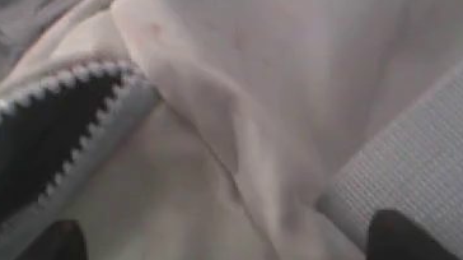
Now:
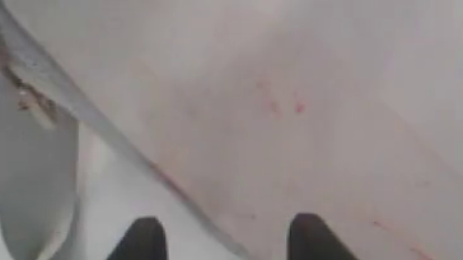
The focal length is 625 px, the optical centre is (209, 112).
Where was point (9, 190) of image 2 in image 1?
out of view
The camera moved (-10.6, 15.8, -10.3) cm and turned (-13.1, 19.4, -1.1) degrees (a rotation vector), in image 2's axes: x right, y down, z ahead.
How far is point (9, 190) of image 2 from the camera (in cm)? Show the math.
In image 1: out of view, so can't triangulate
Estimated depth ≈ 31.8 cm
